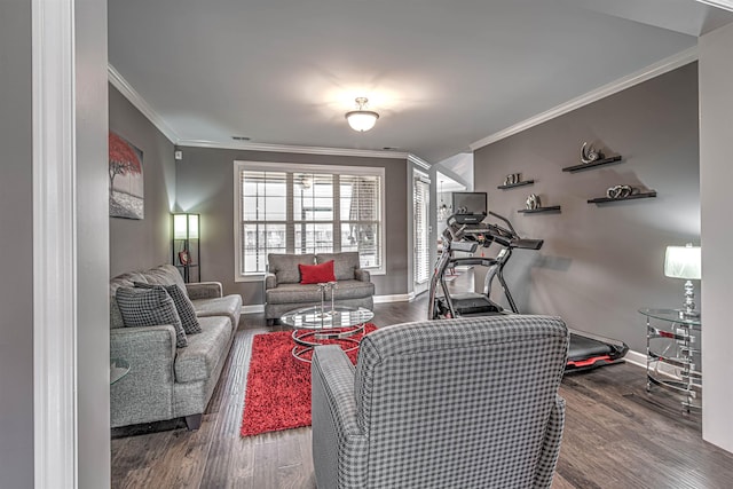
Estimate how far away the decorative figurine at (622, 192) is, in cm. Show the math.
Endpoints: (606, 192), (637, 190)
True size ≈ 30.3 cm
Apparent size = sqrt((637 - 606)^2 + (192 - 190)^2) = 31 px
Focal length ≈ 360 px
Depth = focal length * true size / apparent size = 360 * 30.3 / 31 = 351.9 cm
